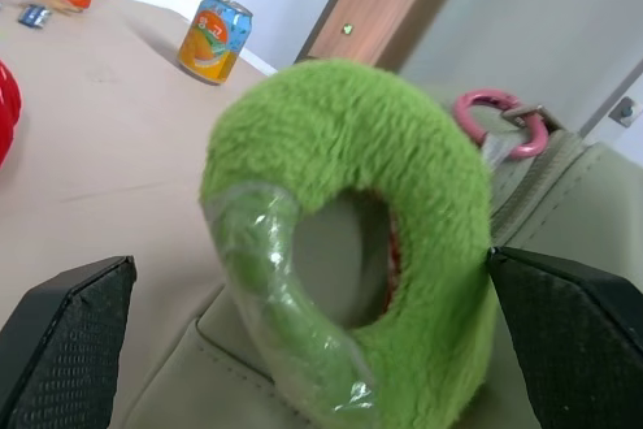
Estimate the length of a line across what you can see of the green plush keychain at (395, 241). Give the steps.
Physical span: about 5.4 cm
Edges: (234, 297), (489, 209)
Span in pixels = sqrt((489 - 234)^2 + (297 - 209)^2) = 270 px
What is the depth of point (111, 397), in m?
0.087
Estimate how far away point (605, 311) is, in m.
0.069
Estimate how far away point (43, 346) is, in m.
0.065
